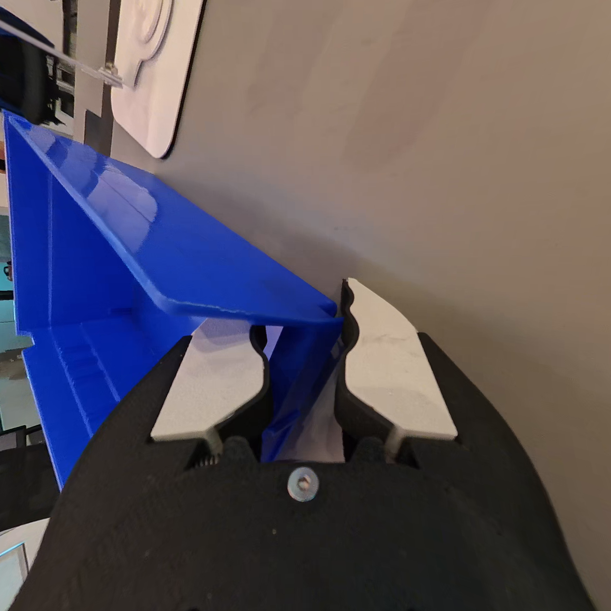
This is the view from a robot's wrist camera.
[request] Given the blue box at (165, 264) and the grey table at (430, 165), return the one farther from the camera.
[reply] the grey table
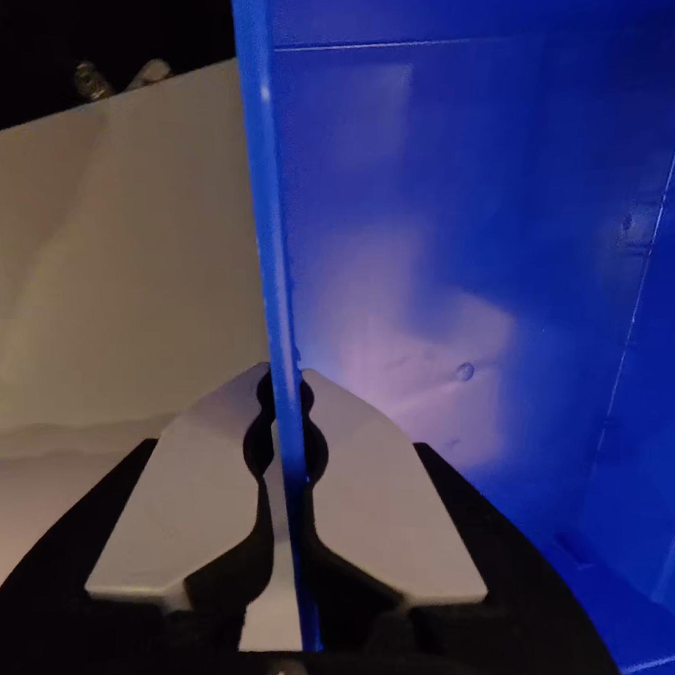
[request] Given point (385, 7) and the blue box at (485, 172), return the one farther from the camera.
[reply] the blue box at (485, 172)
